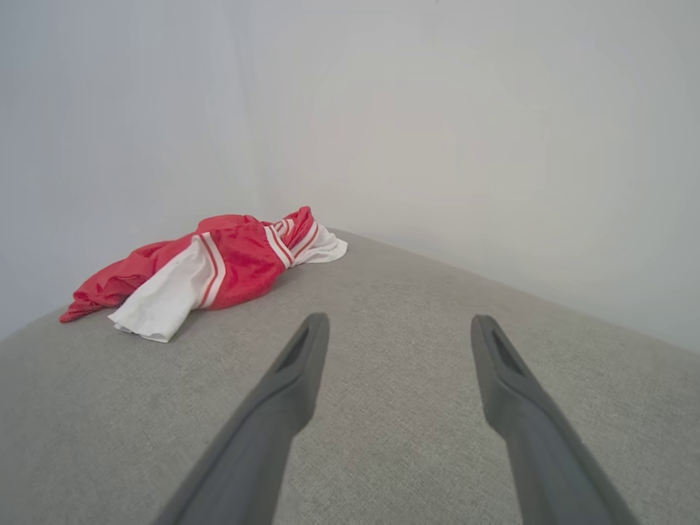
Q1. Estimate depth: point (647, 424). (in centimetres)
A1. 23.1

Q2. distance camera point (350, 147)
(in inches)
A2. 27.8

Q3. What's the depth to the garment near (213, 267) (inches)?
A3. 16.8

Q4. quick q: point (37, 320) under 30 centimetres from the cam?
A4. no

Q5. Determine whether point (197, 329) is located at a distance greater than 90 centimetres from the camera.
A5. no

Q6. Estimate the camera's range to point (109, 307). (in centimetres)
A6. 46.6

